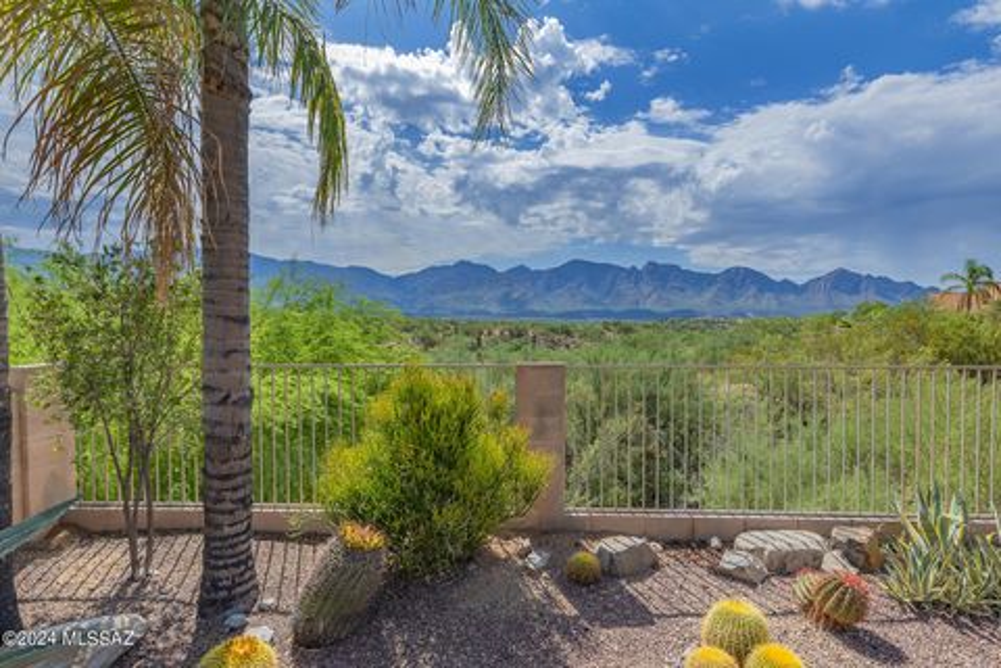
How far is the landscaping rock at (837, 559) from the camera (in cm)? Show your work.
Edge pixels: (821, 569), (858, 569)
Real size ≈ 32.2 cm
Size in the image = 858 − 821 = 37 px
Focal length ≈ 630 px
Depth = focal length × real size / size in the image = 630 × 32.2 / 37 = 548.3 cm
